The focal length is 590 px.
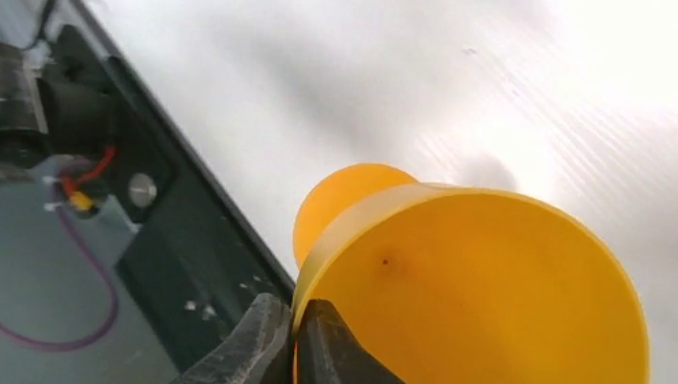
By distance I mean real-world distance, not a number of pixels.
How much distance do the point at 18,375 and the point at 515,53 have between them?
24.17 inches

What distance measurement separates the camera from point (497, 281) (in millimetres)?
177

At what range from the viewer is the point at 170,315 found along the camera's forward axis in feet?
1.60

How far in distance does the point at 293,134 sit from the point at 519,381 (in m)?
0.28

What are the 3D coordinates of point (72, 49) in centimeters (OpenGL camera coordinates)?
(-24.2, 12.9, -52.7)

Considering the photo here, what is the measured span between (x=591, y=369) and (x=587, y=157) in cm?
19.0

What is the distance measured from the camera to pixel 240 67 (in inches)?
17.38

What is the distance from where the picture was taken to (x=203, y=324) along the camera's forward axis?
466 mm

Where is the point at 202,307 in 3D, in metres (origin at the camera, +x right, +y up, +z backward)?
(-0.111, -0.094, -0.467)

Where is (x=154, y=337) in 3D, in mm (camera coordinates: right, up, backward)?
(-163, -128, -500)

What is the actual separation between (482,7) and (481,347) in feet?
0.75

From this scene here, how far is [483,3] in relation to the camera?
1.141ft

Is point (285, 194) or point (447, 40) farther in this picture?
point (285, 194)

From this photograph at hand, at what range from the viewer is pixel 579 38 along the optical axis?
1.057 ft

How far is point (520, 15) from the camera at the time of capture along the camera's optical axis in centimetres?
33.7

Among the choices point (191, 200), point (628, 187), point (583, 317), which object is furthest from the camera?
point (191, 200)

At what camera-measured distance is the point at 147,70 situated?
494 millimetres

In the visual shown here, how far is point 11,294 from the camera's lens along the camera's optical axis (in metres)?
0.63

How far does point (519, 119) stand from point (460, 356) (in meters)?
0.19

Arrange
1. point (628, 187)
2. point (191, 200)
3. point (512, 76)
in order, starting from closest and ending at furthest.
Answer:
1. point (628, 187)
2. point (512, 76)
3. point (191, 200)

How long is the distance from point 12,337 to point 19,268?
85mm

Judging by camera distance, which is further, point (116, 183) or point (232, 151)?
point (116, 183)

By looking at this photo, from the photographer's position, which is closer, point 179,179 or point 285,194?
point 285,194
